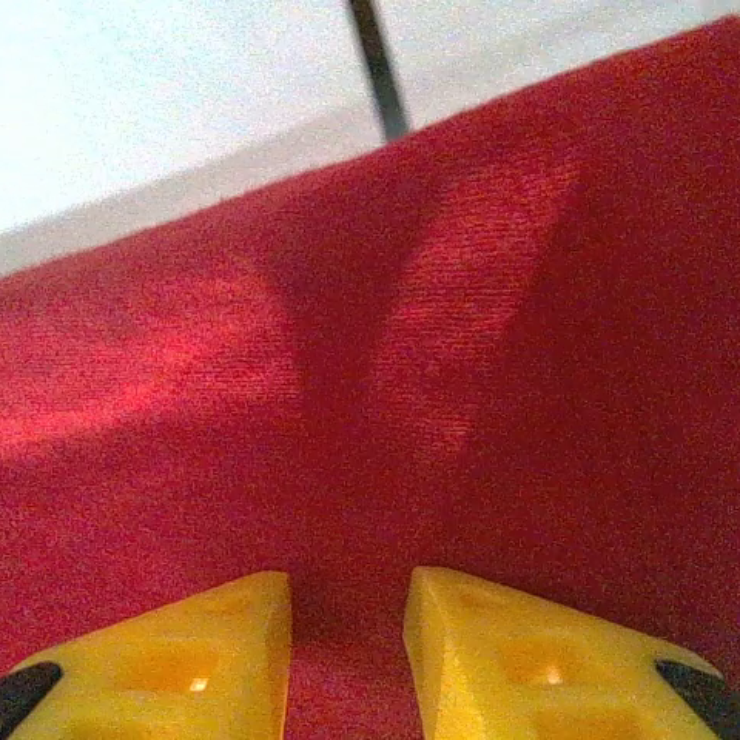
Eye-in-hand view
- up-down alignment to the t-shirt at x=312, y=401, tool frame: up by 28 millimeters
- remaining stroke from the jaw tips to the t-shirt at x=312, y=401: 12 millimeters
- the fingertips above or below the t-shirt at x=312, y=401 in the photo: below
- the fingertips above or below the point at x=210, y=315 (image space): below
